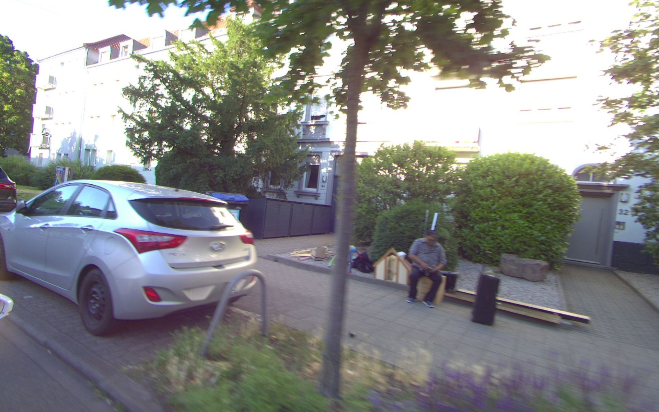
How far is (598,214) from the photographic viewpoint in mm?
11265

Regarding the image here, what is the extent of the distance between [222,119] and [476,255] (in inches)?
351

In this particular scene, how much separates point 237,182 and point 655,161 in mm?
12103

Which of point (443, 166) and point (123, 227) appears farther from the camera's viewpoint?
point (443, 166)

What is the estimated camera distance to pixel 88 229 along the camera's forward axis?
3393 millimetres

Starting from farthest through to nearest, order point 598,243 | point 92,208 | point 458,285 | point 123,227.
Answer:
point 598,243
point 458,285
point 92,208
point 123,227

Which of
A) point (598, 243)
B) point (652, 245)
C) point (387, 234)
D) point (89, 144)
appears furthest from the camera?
point (89, 144)

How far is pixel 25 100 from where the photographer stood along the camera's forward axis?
34.9m

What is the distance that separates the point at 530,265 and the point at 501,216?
175 cm

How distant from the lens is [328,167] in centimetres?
1638

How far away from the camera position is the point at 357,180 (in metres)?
2.50

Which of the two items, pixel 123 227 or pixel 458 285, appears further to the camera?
pixel 458 285

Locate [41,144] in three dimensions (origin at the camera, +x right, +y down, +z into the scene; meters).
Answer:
(-26.99, -6.31, 31.52)

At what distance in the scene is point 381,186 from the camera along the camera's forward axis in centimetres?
939

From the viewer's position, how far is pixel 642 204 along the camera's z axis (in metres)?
9.02

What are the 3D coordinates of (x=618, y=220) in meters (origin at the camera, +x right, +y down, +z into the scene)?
(9.11, 0.15, 10.74)

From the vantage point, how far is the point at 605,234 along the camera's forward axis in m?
11.1

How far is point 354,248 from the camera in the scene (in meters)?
2.40

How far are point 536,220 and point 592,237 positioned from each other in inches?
164

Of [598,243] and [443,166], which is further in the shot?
[598,243]

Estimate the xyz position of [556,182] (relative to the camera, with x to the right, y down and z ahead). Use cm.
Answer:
(609, -85, 914)

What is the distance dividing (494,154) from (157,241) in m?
10.3

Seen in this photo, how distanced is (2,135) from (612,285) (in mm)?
50782
